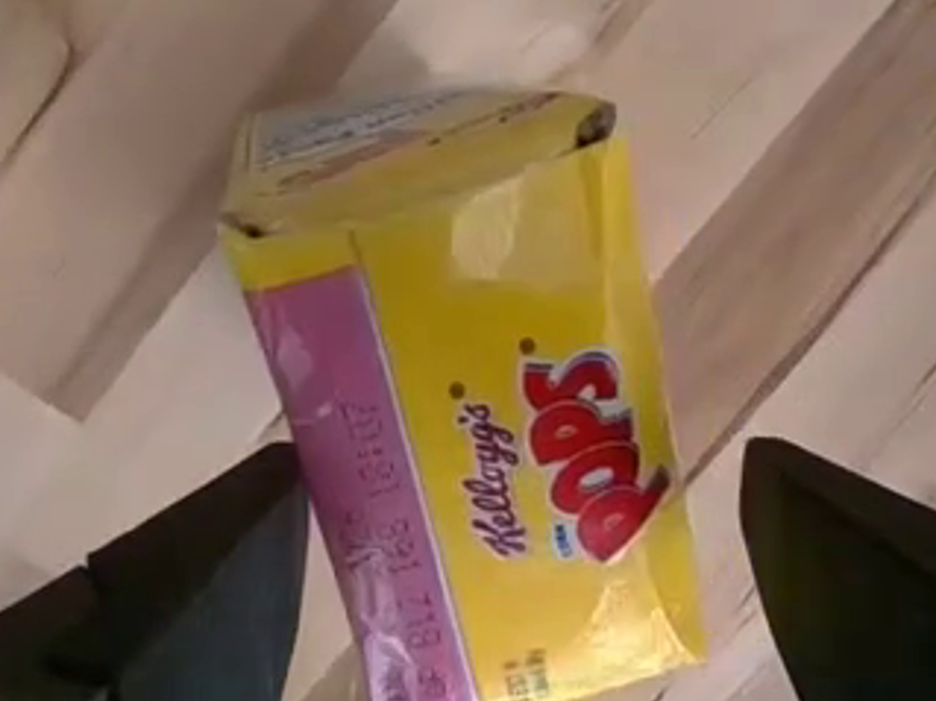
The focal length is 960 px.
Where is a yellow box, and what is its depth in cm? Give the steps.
Position in the image: (423, 224)
Edges: (300, 449), (655, 334)
Span in pixels = √((655 - 300)² + (449 - 334)²) = 373 px
Real span ≈ 4.0 cm
Depth = focal length · real span / span in pixels = 960 · 4.0 / 373 = 10.3 cm
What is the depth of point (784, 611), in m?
0.095
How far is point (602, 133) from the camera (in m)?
0.101
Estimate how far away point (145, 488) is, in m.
0.231
